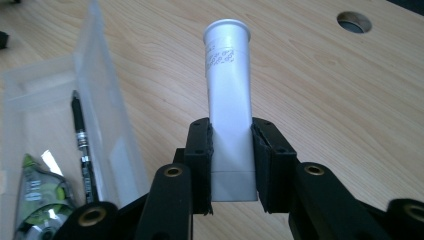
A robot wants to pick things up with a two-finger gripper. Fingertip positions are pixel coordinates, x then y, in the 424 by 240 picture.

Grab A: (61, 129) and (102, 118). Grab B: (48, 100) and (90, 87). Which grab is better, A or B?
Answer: A

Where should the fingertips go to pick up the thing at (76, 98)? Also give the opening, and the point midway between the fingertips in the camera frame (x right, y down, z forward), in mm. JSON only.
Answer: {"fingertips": [[57, 137], [106, 124]], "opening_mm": 47, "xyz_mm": [-129, 11, 216]}

